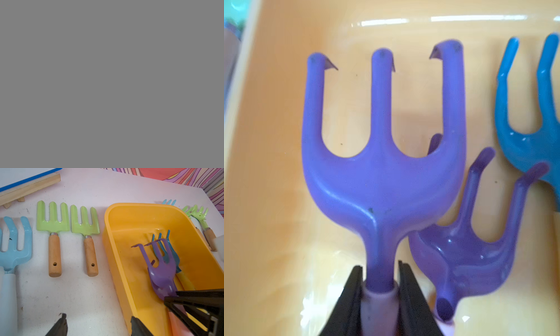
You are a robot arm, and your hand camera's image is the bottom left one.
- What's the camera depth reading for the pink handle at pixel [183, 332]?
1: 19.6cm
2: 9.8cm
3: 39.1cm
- 1: 19.6cm
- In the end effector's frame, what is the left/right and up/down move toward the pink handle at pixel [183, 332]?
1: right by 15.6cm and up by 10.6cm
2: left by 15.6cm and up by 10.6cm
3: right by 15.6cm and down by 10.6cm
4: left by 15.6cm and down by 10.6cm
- 3: right by 15.6cm and down by 10.6cm
